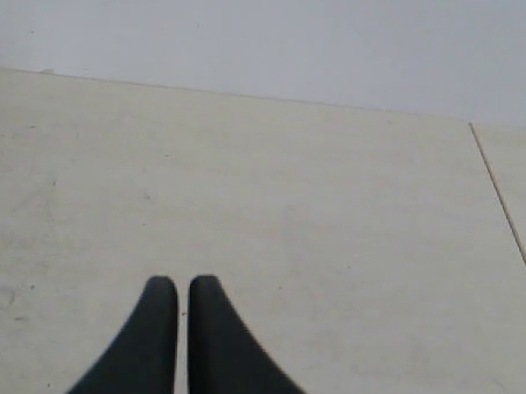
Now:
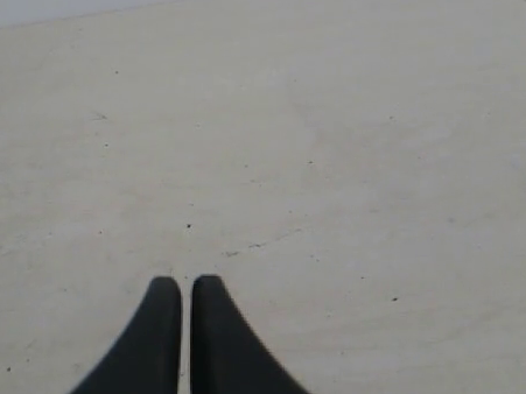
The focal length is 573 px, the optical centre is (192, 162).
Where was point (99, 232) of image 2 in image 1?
[124, 299]
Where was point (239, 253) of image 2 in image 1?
hidden
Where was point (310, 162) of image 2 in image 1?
[280, 288]
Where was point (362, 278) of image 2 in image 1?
hidden
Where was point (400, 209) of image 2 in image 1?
[326, 347]
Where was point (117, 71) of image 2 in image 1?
[167, 155]
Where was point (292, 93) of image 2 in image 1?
[287, 221]
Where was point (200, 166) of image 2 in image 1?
[205, 265]
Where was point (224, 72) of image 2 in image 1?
[245, 183]
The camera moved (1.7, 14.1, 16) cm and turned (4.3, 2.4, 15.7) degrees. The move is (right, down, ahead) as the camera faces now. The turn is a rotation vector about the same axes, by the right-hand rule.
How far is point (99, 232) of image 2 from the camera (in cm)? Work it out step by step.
Match in image 1: (124, 299)
Lens distortion: small
With the camera's turn undone = (124, 299) rotated by (-4.3, -2.4, -15.7) degrees = (145, 363)
Parallax in y = 363 − 232 = 131 px
Pixels from centre = 363 − 162 = 201 px
Depth = (focal length × move down − pixels from centre × move ahead) ÷ parallax = (573 × 14.1 − 201 × 16) ÷ 131 = (8079.3 − 3216) ÷ 131 = 4863.3 ÷ 131 = 37.1 cm
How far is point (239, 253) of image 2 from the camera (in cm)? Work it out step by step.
Match in image 1: hidden, so can't triangulate
Depth ≈ 34.6 cm
